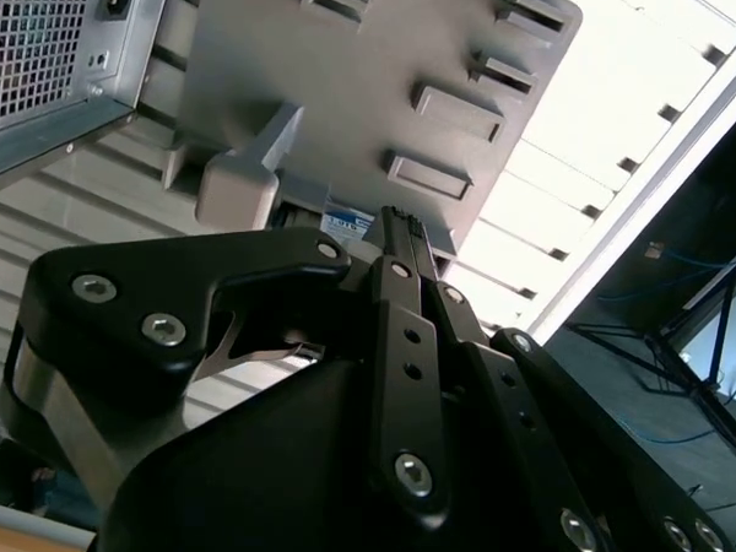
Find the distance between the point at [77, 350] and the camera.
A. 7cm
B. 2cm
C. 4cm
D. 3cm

A. 7cm

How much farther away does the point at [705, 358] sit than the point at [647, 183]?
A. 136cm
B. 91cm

B. 91cm

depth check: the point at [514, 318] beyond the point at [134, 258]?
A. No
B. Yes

B. Yes

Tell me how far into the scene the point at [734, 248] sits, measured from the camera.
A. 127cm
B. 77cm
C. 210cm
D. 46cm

A. 127cm

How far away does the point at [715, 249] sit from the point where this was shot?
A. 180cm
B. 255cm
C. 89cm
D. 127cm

D. 127cm

